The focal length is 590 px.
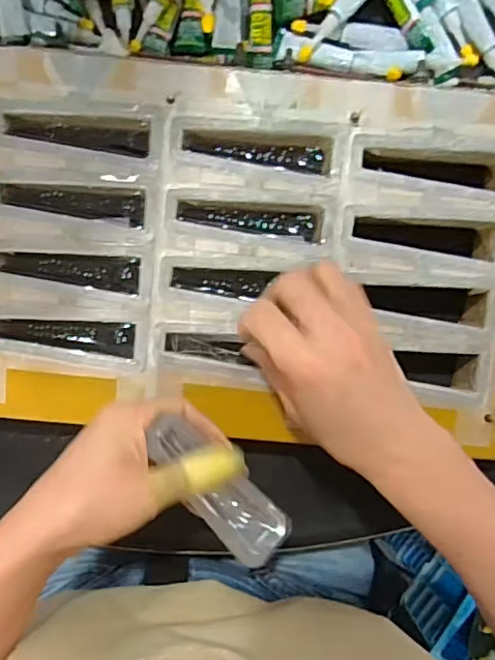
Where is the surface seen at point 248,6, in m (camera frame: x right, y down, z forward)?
(-0.003, -0.202, 0.407)

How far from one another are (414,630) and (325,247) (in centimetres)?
54.9

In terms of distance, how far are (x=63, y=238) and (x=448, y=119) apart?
0.250 meters

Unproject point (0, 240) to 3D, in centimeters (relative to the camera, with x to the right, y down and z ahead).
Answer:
(-15.9, -5.5, 37.0)

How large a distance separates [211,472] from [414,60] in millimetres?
292

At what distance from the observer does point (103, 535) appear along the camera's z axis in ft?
0.889

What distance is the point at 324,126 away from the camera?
0.387m

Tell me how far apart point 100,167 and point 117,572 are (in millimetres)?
308

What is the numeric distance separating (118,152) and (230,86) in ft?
0.258

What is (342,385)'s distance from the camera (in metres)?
0.312

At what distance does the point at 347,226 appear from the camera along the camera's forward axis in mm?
391

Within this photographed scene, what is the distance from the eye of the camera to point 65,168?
375mm

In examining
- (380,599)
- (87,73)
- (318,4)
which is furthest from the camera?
(380,599)

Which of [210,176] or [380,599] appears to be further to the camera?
[380,599]

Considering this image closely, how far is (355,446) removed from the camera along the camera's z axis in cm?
32.0

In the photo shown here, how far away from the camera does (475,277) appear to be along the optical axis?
0.401m

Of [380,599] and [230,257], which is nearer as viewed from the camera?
[230,257]

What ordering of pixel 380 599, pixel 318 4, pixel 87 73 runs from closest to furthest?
pixel 87 73
pixel 318 4
pixel 380 599

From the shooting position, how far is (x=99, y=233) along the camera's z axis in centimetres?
37.9

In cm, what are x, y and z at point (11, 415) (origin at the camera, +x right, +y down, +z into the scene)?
(-15.6, 5.7, 36.9)

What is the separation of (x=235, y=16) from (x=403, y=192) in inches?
6.06

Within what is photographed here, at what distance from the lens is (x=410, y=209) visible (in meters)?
0.398
